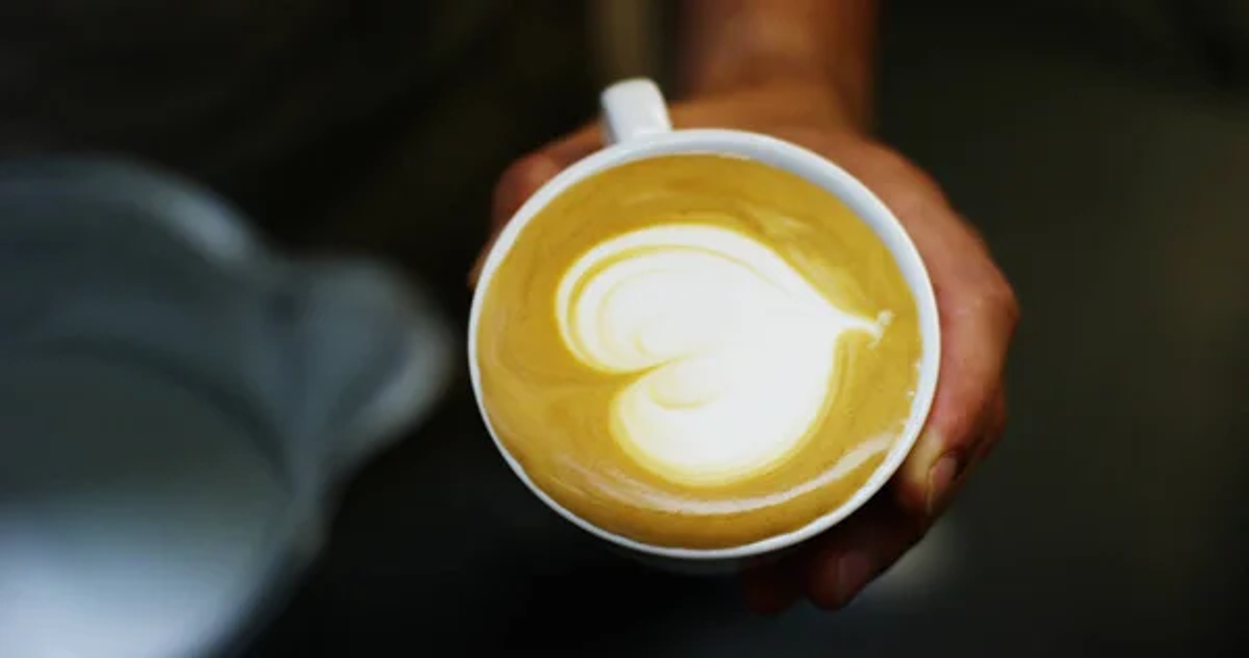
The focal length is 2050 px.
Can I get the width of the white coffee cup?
9.5 centimetres.
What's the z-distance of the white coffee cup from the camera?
43.0 centimetres.
